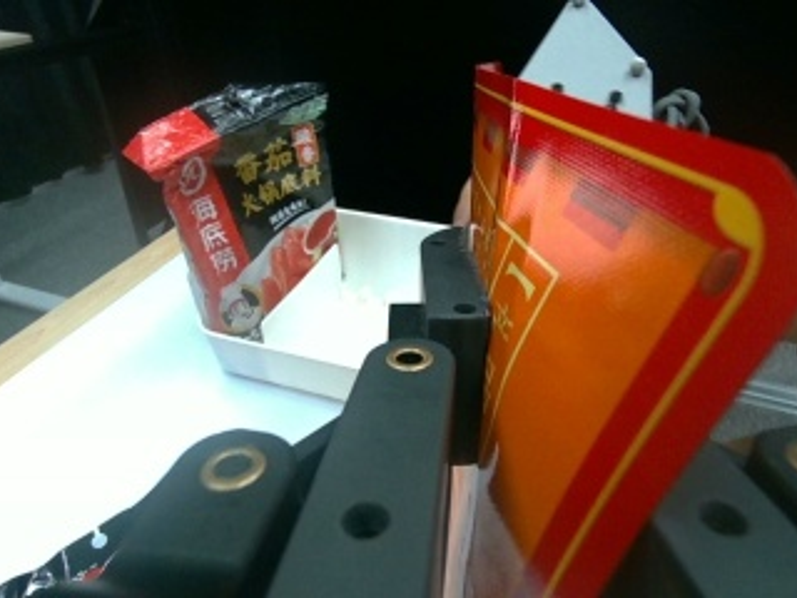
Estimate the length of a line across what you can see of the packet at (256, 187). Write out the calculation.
Actual size ≈ 15.2 cm
Edges: (213, 96), (300, 281)
Size in the image = √((300 - 213)² + (281 - 96)²) = 204 px
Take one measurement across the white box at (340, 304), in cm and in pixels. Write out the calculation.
Actual size ≈ 19.1 cm
Edges: (252, 378), (436, 224)
Size in the image = √((436 - 252)² + (378 - 224)²) = 240 px
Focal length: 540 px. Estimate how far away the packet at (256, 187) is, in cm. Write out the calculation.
Depth = focal length · actual size / size in the image = 540 · 15.2 / 204 = 40.2 cm
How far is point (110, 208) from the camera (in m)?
2.067
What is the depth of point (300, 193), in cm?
43.0
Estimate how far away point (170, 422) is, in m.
0.398
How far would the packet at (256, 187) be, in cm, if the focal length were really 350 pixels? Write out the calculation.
Depth = focal length · actual size / size in the image = 350 · 15.2 / 204 = 26.1 cm
